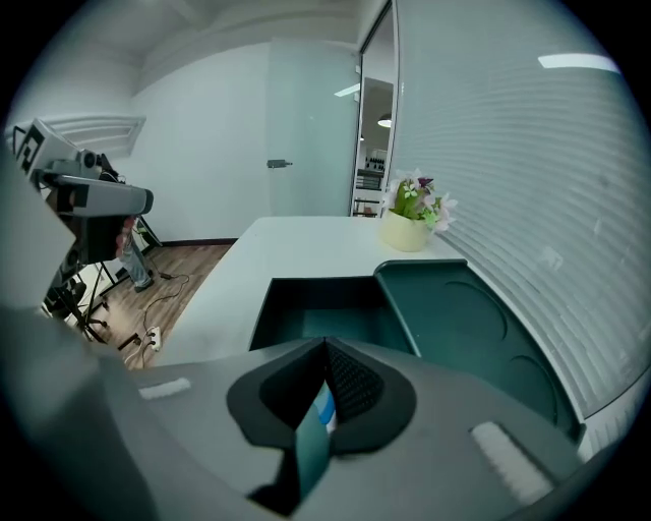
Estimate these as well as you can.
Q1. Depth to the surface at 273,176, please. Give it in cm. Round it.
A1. around 146 centimeters

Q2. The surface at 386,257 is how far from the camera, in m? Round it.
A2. around 0.33 meters

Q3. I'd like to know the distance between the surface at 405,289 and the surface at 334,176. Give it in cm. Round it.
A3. around 178 centimeters

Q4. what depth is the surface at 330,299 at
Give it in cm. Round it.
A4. around 19 centimeters

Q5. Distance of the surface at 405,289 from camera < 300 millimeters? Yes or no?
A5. yes

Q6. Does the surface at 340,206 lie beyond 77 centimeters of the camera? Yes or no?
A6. yes

